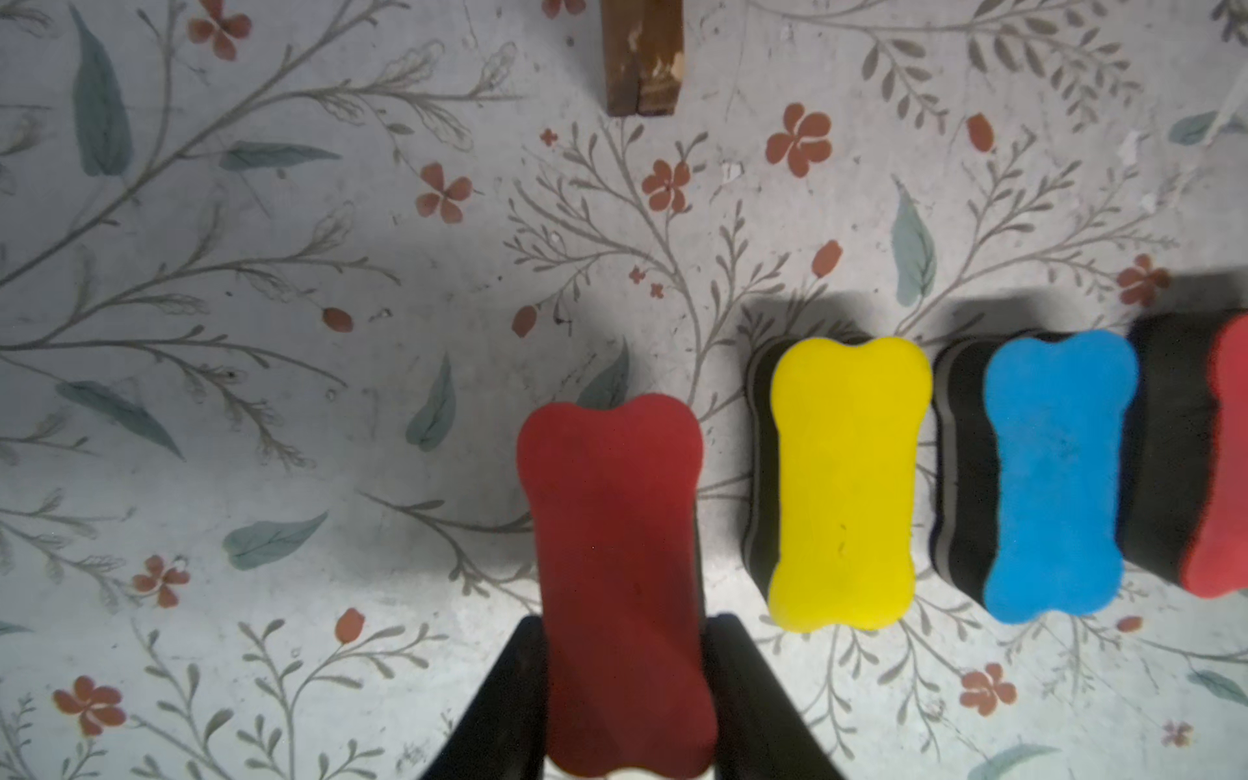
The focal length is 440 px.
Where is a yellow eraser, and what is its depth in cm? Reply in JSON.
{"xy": [851, 396], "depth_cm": 10.2}
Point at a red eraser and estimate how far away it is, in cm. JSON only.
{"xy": [604, 705], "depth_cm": 7.4}
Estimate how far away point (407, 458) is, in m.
0.12
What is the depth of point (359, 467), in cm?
12.1
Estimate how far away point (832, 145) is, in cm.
11.1
